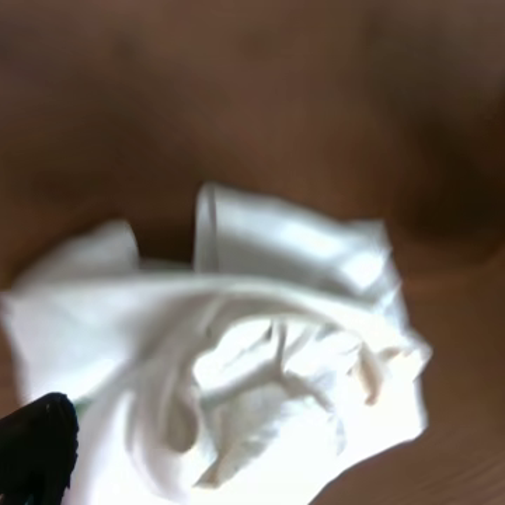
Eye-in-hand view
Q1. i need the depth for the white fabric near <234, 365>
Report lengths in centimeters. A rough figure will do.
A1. Its depth is about 24 centimetres.

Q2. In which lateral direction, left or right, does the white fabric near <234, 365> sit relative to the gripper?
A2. My answer: left.

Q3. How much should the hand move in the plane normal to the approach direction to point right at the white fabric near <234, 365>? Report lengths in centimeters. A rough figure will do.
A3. Move the gripper 3 centimetres to the left and 9 centimetres down.

